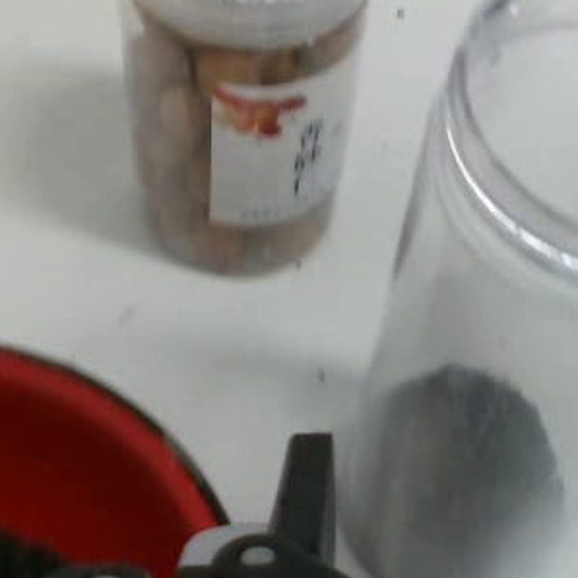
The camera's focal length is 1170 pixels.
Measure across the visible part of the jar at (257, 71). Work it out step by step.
Actual size ≈ 6.0 cm
Edge pixels: (127, 71), (355, 71)
Size in the image = 355 - 127 = 228 px
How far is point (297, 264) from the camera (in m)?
0.373
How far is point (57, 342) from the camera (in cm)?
34.8
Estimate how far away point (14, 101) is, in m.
0.387
